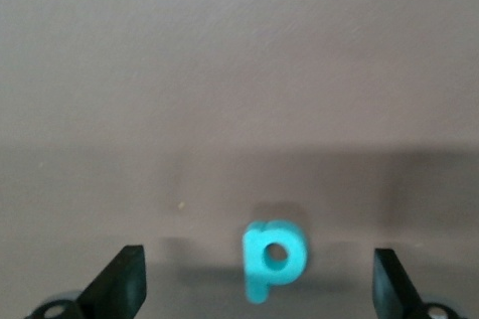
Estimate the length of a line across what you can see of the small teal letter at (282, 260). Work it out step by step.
Physical span ≈ 2.4 cm
Endpoints: (245, 263), (306, 259)
Apparent span = √((306 - 245)² + (263 - 259)²) = 61 px
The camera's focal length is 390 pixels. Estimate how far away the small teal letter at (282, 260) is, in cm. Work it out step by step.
Depth = focal length · physical span / apparent span = 390 · 2.4 / 61 = 15.3 cm
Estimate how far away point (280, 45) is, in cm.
15.2
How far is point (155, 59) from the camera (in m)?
0.157
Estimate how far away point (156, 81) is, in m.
0.158
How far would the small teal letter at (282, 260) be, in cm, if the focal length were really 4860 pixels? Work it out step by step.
Depth = focal length · physical span / apparent span = 4860 · 2.4 / 61 = 191.2 cm
